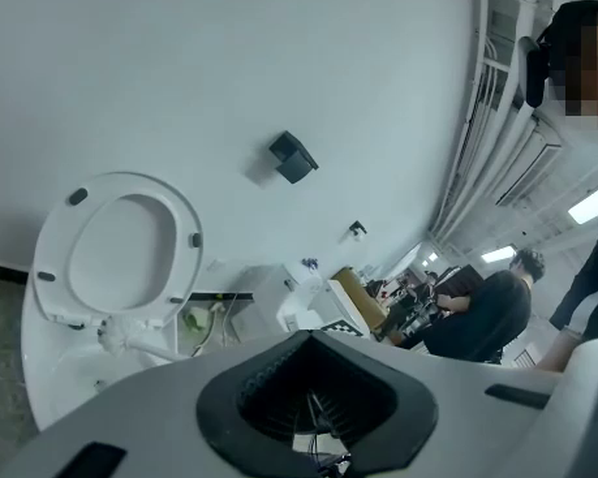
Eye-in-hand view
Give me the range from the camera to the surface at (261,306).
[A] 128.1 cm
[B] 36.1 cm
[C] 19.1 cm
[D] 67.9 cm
A
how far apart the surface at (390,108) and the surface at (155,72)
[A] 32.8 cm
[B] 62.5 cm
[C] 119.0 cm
C
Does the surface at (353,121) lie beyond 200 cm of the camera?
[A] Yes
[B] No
B
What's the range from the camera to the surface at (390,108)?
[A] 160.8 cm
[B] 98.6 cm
B
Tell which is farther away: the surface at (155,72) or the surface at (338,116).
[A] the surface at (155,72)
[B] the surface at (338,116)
B
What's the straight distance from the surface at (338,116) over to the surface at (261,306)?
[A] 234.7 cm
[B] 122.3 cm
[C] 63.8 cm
B
